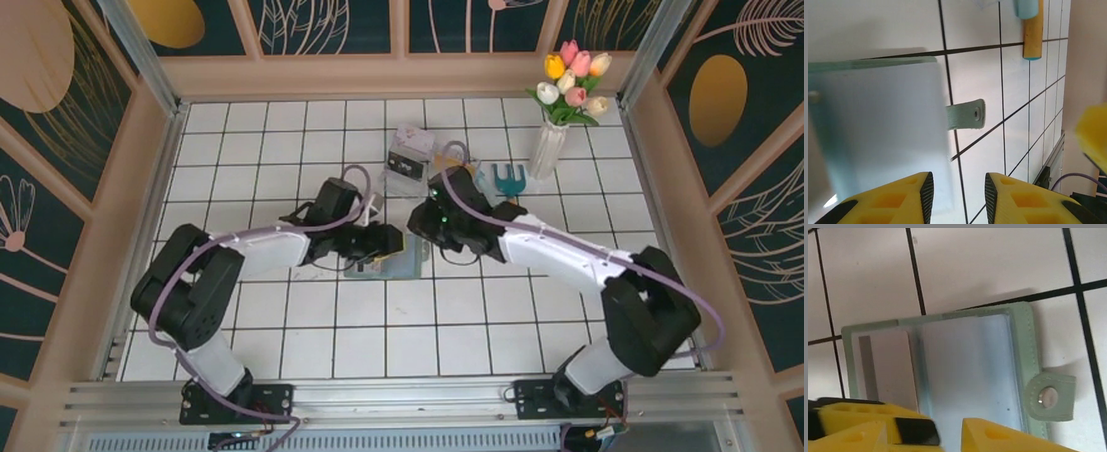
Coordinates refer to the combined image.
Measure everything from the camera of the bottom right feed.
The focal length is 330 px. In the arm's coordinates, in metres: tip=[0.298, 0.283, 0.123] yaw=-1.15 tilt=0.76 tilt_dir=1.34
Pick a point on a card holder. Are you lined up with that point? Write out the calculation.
Card holder: at (970, 363)
Going straight down, the gripper lands at: (1040, 372)
Error right in the image ≈ -0.041 m
Error up in the image ≈ 0.002 m
Image right, in the arm's axes = (cos(yaw), sin(yaw)) = (cos(-1.15), sin(-1.15)) = (0.408, -0.913)
Image up, in the arm's axes = (-sin(yaw), cos(yaw)) = (0.913, 0.408)
Move = error right * image right + error up * image up = -0.041 * (0.408, -0.913) + 0.002 * (0.913, 0.408) = (-0.015, 0.038) m
Target = tip + move = (0.298, 0.283) + (-0.015, 0.038) = (0.283, 0.321) m
Distance to move = sqrt((-0.015)^2 + 0.038^2) = 0.041 m
Lined up (within 0.02 m)? 0.041 >= 0.02, so no
